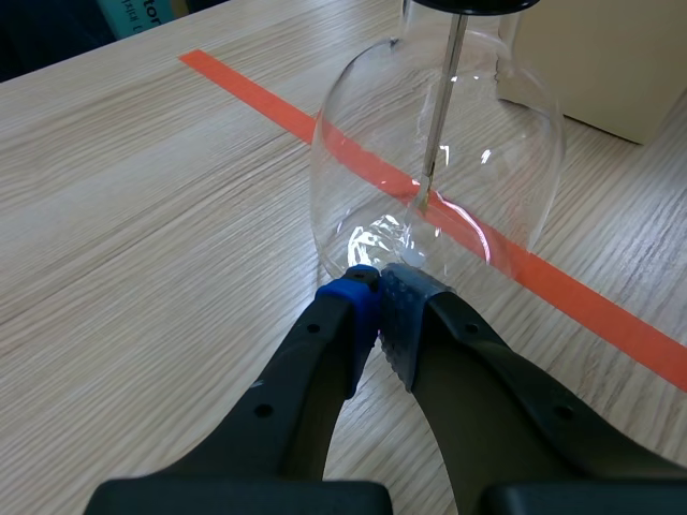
Q1. Quick one: depth of point (x=81, y=409), in inches?
A1. 6.2 inches

Q2. Is point (x=71, y=129) further away from the camera than point (x=228, y=392)? (yes/no)
A2. yes

Q3. Distance between point (x=474, y=239) and point (x=9, y=161) please
In inches, please.
A3. 10.5 inches

Q4. Say the depth of point (x=474, y=239). In inches, please.
A4. 7.9 inches

Q5. Determine whether point (x=9, y=161) or point (x=126, y=311) is closer to the camera.
A5. point (x=126, y=311)

Q6. Let me know the depth of point (x=404, y=311). In inches, please.
A6. 5.0 inches

